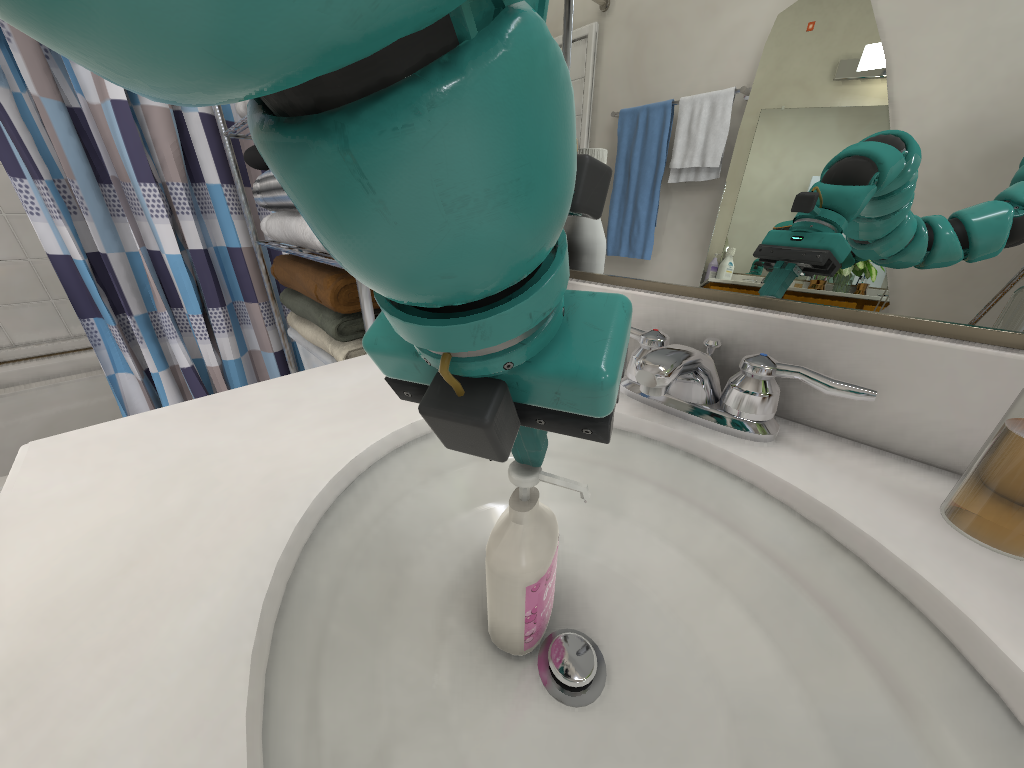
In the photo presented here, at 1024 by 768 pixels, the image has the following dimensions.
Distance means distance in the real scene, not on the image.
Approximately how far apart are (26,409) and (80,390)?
158 millimetres

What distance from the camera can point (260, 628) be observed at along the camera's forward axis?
0.187m

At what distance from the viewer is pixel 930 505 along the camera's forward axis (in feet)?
0.858

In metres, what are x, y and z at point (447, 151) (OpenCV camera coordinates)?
(-0.012, -0.043, 0.066)

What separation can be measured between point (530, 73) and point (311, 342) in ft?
3.019

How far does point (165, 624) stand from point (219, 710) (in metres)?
0.064

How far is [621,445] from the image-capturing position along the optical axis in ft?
1.278

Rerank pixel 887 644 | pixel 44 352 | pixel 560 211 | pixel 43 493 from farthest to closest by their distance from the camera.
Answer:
pixel 44 352
pixel 43 493
pixel 887 644
pixel 560 211

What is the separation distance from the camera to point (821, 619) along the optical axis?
0.839ft

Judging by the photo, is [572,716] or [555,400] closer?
[555,400]

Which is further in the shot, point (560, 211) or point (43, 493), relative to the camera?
point (43, 493)

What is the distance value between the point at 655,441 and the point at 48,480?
52.1cm

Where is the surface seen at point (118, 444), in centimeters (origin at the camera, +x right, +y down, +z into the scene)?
(-35.7, 5.5, 32.6)

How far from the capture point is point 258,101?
0.080m

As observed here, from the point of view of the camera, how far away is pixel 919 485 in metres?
0.281

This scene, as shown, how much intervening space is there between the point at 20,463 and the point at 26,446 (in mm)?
34

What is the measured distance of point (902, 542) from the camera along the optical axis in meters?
0.232

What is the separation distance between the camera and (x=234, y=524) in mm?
244

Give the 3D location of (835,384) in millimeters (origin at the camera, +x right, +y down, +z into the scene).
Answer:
(259, 0, 287)

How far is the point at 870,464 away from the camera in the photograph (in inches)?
11.95

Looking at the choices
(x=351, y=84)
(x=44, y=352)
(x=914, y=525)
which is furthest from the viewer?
(x=44, y=352)

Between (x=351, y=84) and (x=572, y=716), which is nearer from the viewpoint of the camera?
(x=351, y=84)

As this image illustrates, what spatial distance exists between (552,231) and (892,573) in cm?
30.9
